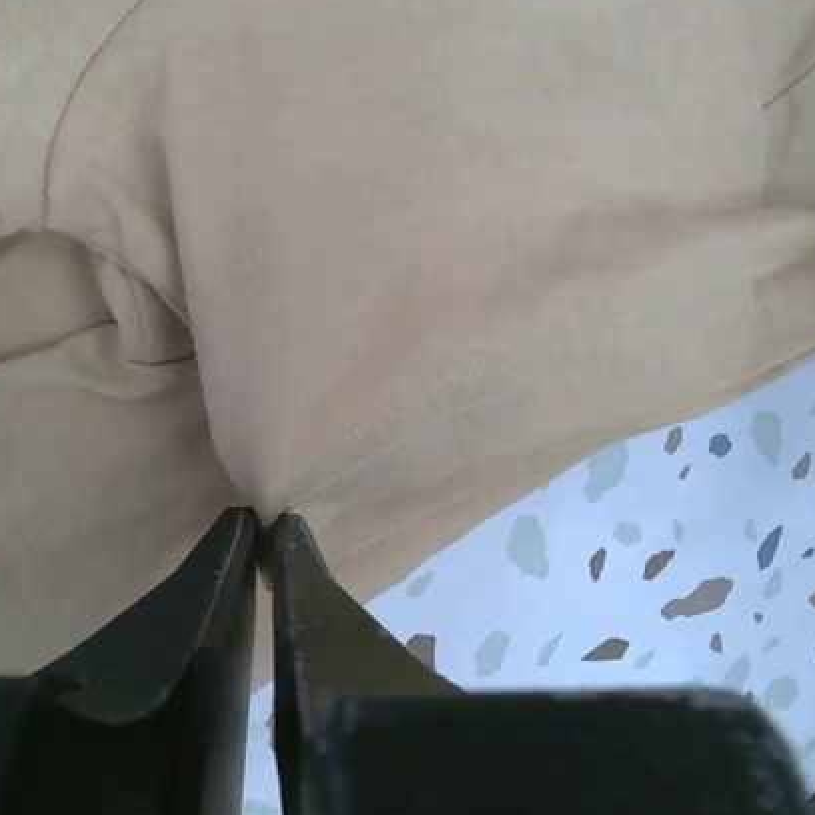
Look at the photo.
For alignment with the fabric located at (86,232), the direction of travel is left.
